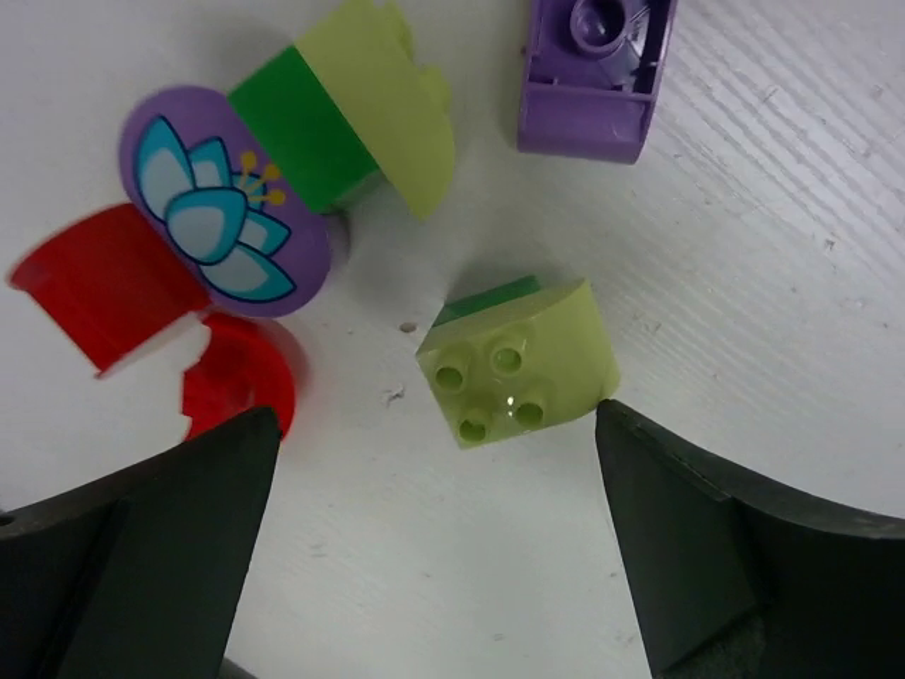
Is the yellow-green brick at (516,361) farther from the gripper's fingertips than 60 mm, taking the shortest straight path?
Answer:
no
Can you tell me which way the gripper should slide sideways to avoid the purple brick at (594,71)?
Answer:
left
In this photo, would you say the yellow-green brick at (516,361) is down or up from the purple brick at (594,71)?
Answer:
down
